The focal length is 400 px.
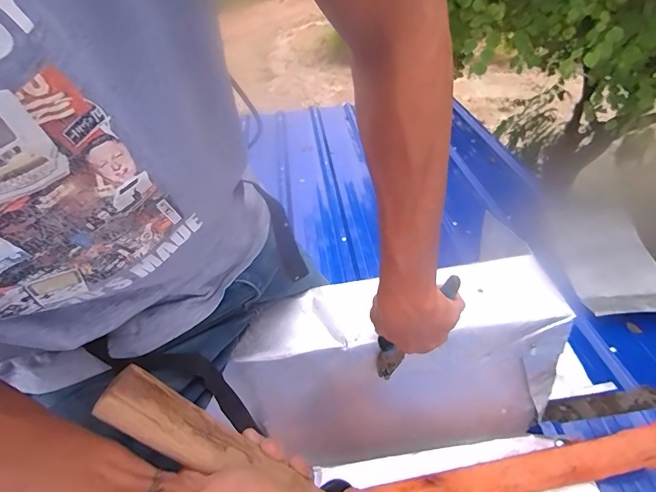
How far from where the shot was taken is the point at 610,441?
61.7 cm

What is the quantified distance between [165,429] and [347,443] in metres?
0.401

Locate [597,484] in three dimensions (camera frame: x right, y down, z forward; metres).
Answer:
(0.438, 0.388, 0.632)

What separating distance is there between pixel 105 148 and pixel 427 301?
27.1 centimetres

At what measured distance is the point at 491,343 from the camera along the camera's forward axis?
0.543 meters

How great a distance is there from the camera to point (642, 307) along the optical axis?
1.268 meters

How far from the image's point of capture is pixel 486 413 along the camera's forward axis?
642 mm

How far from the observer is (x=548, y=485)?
60.0 centimetres

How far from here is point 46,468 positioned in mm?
234

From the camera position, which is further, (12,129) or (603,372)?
(603,372)

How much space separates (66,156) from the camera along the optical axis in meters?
0.173

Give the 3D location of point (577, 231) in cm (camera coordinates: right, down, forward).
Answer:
(103.9, -5.8, 164.1)

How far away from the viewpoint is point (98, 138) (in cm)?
18.1

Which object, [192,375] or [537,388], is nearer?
[192,375]

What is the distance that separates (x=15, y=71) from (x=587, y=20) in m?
2.082

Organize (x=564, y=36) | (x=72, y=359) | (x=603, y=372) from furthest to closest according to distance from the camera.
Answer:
(x=564, y=36) > (x=603, y=372) > (x=72, y=359)

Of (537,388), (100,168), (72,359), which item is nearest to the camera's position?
(100,168)

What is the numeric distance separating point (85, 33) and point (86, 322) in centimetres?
23.1

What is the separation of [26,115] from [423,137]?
223mm

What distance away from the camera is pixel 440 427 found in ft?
2.159

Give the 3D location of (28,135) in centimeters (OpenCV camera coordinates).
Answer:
(-11.6, -4.3, 15.7)

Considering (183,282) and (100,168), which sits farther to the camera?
(183,282)
